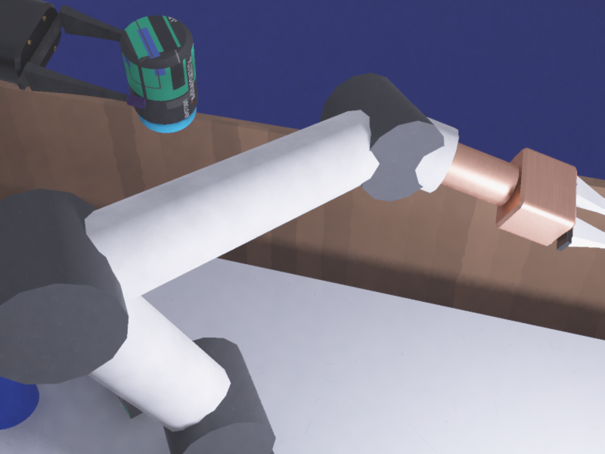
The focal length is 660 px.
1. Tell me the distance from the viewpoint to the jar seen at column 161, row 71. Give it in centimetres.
61.9 centimeters
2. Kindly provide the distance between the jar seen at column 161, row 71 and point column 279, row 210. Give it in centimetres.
18.6 centimeters
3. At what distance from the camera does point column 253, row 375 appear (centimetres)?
83.3 centimeters
